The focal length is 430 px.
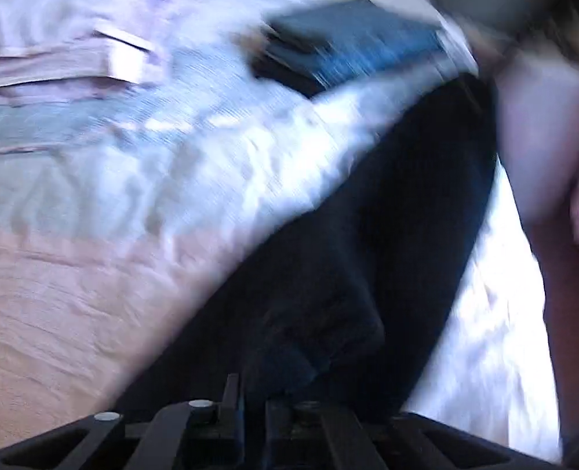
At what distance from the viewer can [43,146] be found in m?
0.72

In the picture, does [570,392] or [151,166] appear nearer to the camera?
[151,166]

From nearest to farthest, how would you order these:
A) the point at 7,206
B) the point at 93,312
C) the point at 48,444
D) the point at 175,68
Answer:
the point at 48,444 → the point at 93,312 → the point at 7,206 → the point at 175,68

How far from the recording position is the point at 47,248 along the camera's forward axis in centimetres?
54.3

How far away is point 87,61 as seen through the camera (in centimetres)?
77.2

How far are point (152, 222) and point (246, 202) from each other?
13.0cm

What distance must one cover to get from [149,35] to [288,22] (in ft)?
0.91

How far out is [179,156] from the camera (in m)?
0.64

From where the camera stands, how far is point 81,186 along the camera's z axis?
626 mm

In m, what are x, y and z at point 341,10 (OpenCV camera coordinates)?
(0.107, -0.448, 0.766)

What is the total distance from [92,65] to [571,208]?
4.335 feet

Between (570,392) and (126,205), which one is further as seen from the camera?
(570,392)

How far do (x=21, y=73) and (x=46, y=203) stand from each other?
0.44 metres

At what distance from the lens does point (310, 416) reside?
0.309ft

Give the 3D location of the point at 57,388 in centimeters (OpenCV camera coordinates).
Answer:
(-24.6, 15.8, 38.6)

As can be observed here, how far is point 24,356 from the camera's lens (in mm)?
418

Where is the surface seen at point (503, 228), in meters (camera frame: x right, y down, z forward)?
(0.262, -0.014, 0.480)

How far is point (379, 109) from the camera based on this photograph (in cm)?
65.7

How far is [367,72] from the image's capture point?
71.3 centimetres

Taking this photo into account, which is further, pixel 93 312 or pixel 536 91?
pixel 536 91

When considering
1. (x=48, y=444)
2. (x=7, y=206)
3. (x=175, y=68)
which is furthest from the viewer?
(x=175, y=68)

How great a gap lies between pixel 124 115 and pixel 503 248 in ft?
2.18

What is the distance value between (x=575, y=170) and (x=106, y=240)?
3.791 feet
